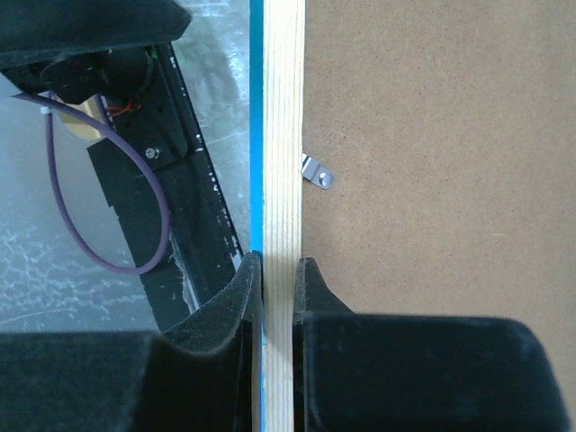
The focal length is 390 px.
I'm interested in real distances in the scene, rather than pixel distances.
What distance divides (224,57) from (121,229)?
206mm

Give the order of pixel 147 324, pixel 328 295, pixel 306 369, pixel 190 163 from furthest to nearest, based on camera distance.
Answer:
pixel 147 324, pixel 190 163, pixel 328 295, pixel 306 369

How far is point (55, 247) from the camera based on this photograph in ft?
1.462

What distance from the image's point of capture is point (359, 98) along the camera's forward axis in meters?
0.327

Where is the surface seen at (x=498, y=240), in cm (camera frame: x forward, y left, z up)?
(30.9, -17.0, -2.0)

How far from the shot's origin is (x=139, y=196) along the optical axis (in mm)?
399

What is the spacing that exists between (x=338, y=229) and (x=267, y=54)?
0.773ft

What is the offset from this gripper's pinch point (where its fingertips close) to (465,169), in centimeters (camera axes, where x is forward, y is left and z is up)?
(16.0, -14.4, 5.5)

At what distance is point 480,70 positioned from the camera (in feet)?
0.971

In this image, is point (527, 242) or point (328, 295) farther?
point (527, 242)

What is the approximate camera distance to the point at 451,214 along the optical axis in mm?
317

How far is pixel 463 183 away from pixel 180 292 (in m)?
0.287

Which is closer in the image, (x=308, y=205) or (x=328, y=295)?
(x=328, y=295)

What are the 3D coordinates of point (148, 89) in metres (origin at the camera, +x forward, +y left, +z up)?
(0.371, 0.132, 0.119)

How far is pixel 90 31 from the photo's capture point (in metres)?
0.134

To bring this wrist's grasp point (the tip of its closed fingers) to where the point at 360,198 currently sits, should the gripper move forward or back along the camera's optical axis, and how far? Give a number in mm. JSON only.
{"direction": "forward", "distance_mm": 188}

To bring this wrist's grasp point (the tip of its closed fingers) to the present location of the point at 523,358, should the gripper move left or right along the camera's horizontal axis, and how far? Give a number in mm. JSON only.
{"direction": "right", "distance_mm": 20}

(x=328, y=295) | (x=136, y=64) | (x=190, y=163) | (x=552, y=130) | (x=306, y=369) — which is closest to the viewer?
(x=306, y=369)

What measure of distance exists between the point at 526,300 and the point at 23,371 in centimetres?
35.5

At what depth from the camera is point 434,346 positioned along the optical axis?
1.26 inches

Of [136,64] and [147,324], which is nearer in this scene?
[136,64]

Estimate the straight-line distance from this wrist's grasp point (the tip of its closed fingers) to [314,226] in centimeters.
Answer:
20.6

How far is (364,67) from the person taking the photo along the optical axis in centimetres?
32.2

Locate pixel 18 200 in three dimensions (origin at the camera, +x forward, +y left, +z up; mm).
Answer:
(452, 307, 18)

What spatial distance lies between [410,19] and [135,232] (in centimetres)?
32.5

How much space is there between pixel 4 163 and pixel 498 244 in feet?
1.706

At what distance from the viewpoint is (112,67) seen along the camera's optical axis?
1.049 feet
